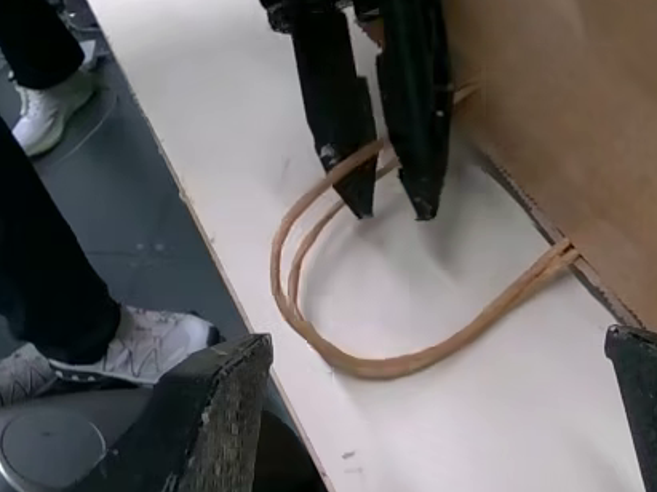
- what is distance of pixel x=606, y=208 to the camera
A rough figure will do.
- 21 cm
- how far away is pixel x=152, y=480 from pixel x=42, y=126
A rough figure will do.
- 161 cm
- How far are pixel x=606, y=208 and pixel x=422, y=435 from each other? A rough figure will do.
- 10 cm
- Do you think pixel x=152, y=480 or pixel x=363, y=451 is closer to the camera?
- pixel x=152, y=480
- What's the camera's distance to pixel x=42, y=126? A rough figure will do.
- 151 cm
